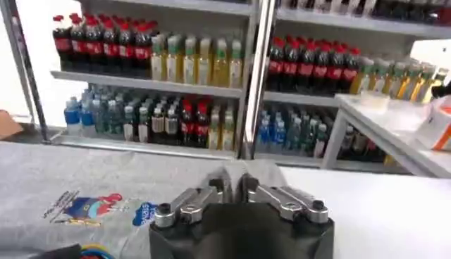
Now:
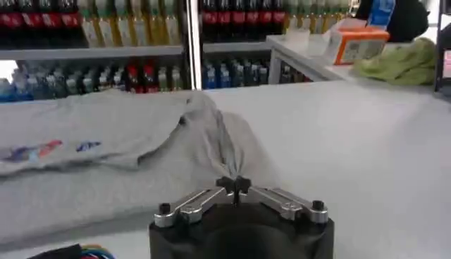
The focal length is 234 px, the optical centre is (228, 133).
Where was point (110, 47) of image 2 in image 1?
[171, 82]
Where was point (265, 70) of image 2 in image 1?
[324, 127]
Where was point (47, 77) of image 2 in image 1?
[109, 101]
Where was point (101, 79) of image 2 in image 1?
[156, 110]
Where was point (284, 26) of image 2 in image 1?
[354, 84]
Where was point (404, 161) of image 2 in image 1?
out of view
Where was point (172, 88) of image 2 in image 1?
[222, 130]
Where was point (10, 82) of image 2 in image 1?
[77, 100]
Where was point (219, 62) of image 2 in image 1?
[274, 109]
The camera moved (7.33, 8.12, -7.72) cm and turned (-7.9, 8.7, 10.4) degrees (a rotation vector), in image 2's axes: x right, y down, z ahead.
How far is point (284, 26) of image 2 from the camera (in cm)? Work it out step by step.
In image 1: (354, 84)
Lens distortion: small
With the camera's turn undone = (354, 84) rotated by (7.9, -8.7, -10.4) degrees = (303, 35)
Parallax in x = 303 - 284 = 19 px
Pixels from centre = 303 - 228 = 75 px
Depth = (focal length * move right - pixels from centre * move ahead) / parallax = (234 * 7.33 - 75 * (-7.72)) / 19 = (1715.22 - (-579)) / 19 = 2294.22 / 19 = 120.7 cm
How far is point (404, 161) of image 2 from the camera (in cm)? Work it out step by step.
In image 1: out of view, so can't triangulate
Estimated depth ≈ 30.8 cm
